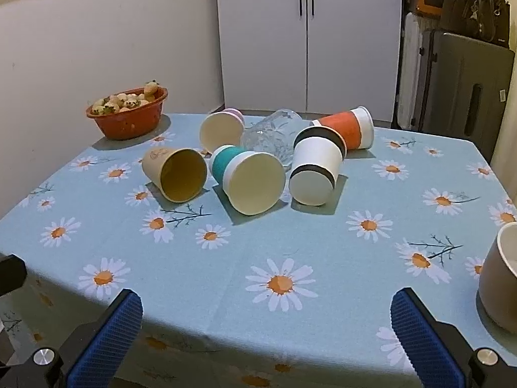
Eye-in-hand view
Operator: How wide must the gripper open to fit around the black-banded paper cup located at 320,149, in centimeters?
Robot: 5.8 centimeters, roughly.
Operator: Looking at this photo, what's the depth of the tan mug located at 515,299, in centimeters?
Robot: Roughly 18.0 centimeters.
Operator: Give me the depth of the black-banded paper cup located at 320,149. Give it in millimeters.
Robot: It's roughly 371 millimeters from the lens.
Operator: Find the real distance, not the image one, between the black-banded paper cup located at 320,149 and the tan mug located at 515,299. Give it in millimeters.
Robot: I'd say 276 millimeters.
